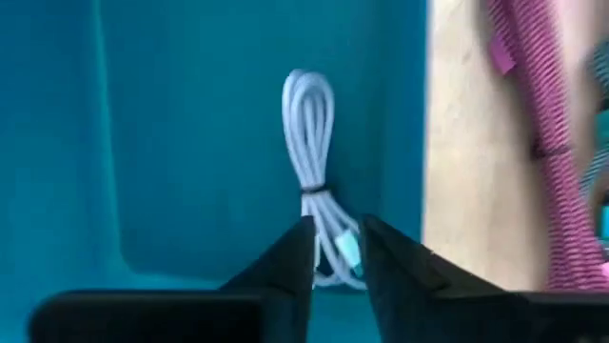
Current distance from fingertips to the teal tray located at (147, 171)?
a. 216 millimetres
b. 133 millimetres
b.

